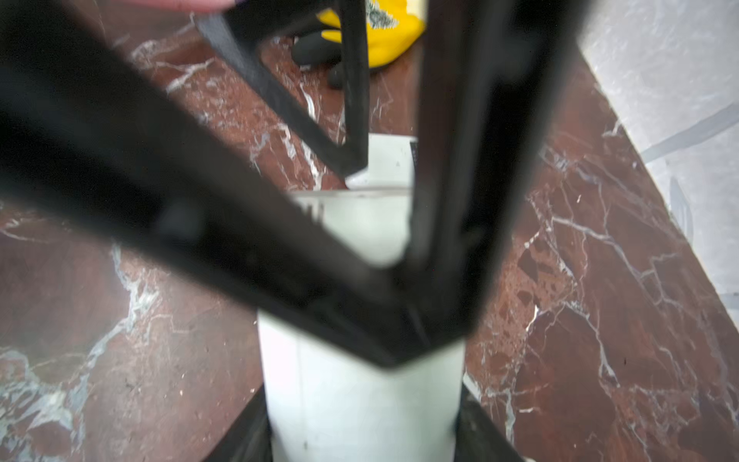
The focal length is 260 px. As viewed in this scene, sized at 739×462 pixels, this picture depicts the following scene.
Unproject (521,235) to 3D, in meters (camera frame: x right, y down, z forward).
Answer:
(0.171, 0.002, 0.275)

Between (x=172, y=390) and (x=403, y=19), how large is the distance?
1.290ft

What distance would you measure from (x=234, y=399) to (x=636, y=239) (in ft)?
1.488

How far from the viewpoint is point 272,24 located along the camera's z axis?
101 millimetres

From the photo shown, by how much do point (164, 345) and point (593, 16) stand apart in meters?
0.736

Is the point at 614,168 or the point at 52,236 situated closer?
the point at 52,236

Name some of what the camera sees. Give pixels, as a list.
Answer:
- white remote control [360,391]

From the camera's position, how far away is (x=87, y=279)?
173mm

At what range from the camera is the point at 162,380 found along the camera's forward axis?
164 millimetres

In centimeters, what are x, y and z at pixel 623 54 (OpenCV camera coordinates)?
(42.4, -26.9, 41.8)

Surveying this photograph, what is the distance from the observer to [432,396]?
66 millimetres

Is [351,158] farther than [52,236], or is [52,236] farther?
[52,236]

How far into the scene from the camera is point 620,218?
322 mm

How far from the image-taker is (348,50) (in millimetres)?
105

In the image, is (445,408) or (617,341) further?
(617,341)

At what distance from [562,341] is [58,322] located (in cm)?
38.9

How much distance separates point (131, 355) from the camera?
16.5 cm

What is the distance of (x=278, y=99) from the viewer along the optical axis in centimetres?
11.0
